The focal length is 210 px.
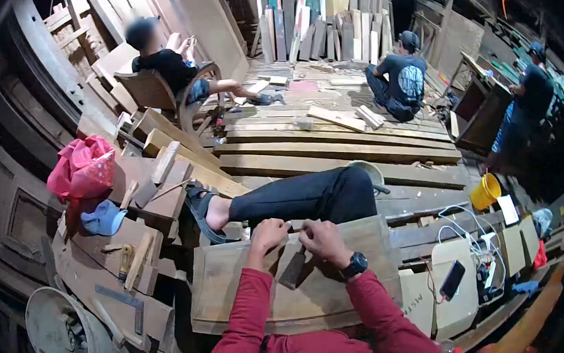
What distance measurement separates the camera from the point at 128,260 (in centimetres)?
49.0

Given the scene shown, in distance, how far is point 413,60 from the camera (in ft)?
4.550

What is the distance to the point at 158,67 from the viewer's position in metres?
0.950

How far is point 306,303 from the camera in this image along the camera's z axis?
0.452 meters

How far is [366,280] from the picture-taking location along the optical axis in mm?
390

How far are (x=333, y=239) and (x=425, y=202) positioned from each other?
1440 millimetres

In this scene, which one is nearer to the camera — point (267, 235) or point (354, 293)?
point (354, 293)

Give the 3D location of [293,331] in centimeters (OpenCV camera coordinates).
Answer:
(3.3, 39.3, 41.9)

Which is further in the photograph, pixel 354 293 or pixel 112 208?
pixel 112 208

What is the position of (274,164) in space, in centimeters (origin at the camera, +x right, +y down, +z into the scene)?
(-5.3, -8.2, 141.4)

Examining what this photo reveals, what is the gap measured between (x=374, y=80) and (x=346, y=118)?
2.124 feet

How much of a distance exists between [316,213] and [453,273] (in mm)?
624

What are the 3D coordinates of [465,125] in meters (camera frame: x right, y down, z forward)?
(2.362, -0.655, 1.826)

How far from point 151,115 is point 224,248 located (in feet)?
3.454

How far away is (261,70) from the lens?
2.744 m

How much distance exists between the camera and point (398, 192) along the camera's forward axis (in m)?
1.532

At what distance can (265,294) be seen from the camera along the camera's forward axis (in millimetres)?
446

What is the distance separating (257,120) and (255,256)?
144.6 cm

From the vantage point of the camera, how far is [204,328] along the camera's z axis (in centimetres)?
46.0

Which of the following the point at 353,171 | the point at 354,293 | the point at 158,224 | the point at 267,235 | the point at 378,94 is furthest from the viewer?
the point at 378,94

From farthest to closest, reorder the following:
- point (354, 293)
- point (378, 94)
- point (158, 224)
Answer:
point (378, 94), point (158, 224), point (354, 293)

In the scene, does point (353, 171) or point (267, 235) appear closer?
point (267, 235)

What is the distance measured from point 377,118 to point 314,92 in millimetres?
838
